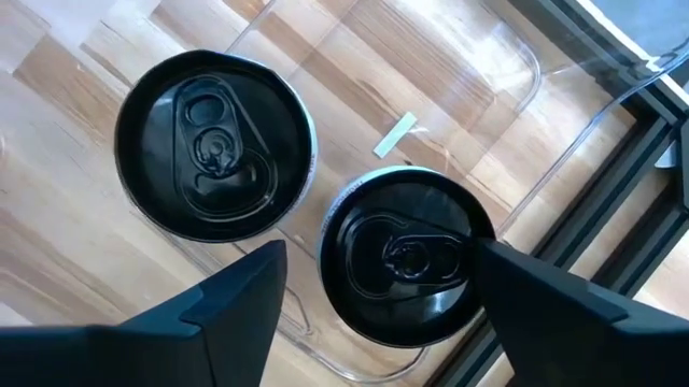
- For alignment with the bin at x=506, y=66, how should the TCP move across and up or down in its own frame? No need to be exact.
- right 10 centimeters / up 5 centimeters
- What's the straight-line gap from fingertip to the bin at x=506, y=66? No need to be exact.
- 21 centimeters
